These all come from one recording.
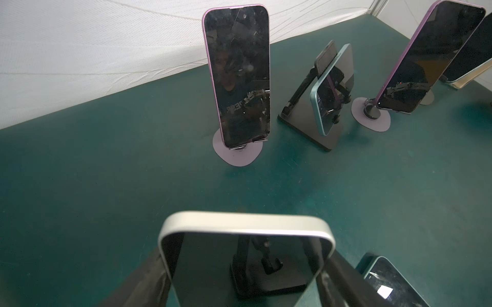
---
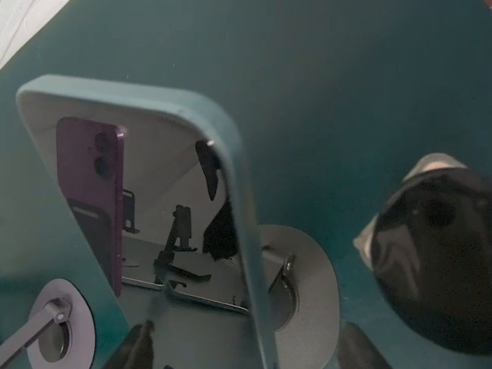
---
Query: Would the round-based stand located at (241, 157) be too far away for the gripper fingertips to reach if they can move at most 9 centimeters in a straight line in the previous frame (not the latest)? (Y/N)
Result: Y.
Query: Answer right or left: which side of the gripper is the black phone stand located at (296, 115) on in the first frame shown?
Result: Right.
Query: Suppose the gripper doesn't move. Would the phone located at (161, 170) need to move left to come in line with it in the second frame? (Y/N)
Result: N.
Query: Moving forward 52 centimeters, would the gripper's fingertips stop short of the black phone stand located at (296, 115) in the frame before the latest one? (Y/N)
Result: N.
